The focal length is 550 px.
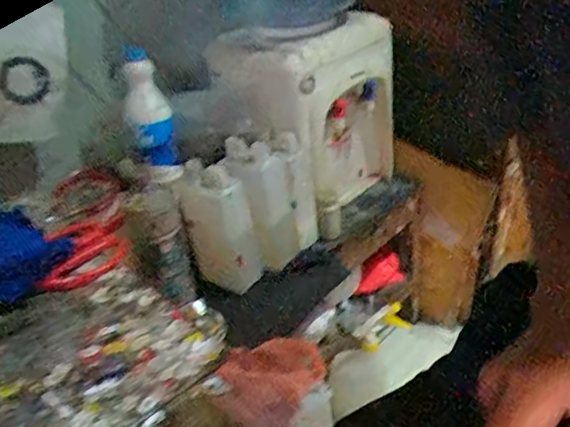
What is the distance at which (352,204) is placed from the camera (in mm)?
1050

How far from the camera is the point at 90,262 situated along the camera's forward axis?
1.687 ft

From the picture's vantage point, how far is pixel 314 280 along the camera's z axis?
981mm

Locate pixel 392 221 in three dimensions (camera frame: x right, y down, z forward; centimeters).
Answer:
(21.0, 1.5, 107.5)

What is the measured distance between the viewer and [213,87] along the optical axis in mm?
1007

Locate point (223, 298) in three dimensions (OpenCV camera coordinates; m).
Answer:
(-0.097, 0.133, 0.864)

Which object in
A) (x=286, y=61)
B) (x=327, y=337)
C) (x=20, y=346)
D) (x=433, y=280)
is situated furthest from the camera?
(x=433, y=280)

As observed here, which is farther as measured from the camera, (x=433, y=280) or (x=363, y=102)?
(x=433, y=280)

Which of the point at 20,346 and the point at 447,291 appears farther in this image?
the point at 447,291

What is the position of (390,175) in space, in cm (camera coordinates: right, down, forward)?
(21.0, -7.7, 110.0)

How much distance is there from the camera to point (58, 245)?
53.4 cm

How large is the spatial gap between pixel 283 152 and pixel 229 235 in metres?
0.152

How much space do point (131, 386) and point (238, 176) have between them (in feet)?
1.522

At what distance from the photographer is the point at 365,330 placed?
3.114 ft

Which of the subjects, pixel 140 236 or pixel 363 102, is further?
pixel 363 102

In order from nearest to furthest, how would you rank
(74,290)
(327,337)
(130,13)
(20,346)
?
1. (20,346)
2. (74,290)
3. (130,13)
4. (327,337)

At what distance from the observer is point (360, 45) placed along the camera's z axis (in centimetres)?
92.6

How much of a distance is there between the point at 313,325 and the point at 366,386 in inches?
5.77

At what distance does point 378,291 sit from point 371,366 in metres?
0.166

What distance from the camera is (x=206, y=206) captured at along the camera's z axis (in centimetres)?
80.7

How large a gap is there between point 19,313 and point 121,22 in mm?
436

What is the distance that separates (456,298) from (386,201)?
0.997ft

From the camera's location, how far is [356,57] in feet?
3.040
